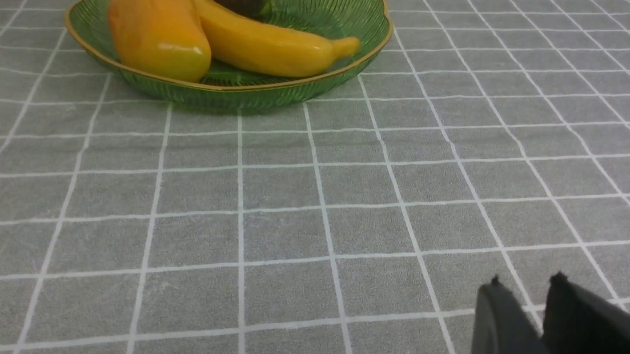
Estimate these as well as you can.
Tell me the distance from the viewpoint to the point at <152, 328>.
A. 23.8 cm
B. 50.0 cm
A
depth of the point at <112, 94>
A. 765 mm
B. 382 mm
B
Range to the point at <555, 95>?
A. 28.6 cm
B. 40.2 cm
B
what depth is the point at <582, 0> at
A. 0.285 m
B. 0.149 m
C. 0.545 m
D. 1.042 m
C
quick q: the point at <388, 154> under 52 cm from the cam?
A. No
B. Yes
B
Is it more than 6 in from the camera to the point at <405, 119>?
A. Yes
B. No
A
